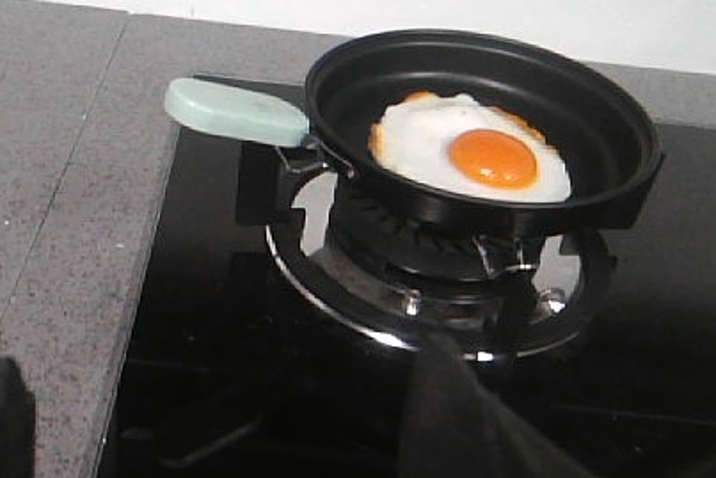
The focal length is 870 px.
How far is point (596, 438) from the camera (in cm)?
37.2
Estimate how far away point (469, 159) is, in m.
0.401
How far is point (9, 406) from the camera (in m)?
0.104
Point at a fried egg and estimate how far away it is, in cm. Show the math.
Pixel: (457, 144)
Edges: (375, 123), (564, 168)
Size in pixels = √((564 − 375)² + (168 − 123)²) = 194 px
Physical size ≈ 9.1 cm
Depth = focal length × physical size / size in pixels = 870 × 9.1 / 194 = 40.8 cm
